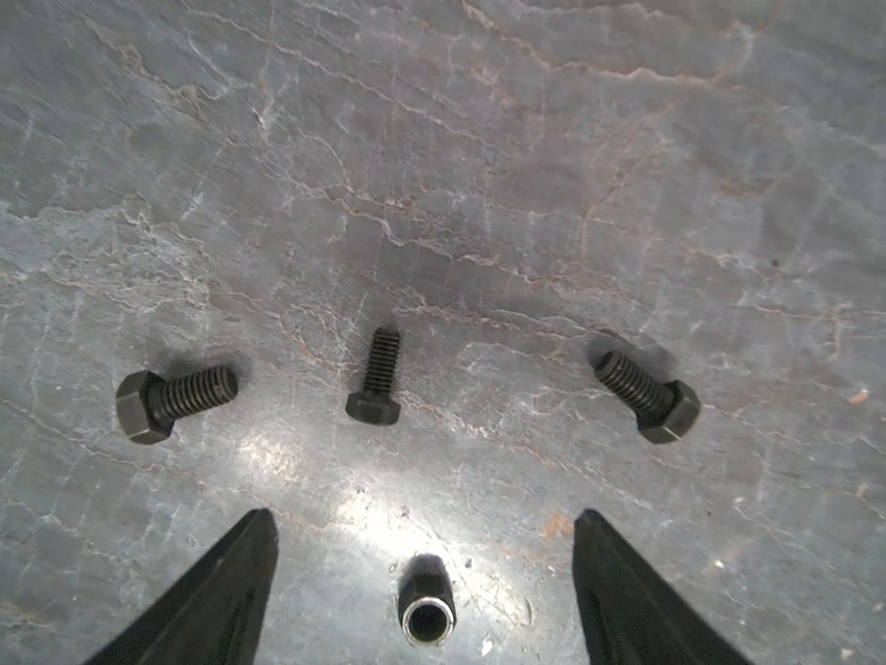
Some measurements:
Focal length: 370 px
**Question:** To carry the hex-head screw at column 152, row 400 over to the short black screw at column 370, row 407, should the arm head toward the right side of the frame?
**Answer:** yes

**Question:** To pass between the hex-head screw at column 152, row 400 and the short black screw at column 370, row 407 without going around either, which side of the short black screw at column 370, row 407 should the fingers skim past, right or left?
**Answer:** left

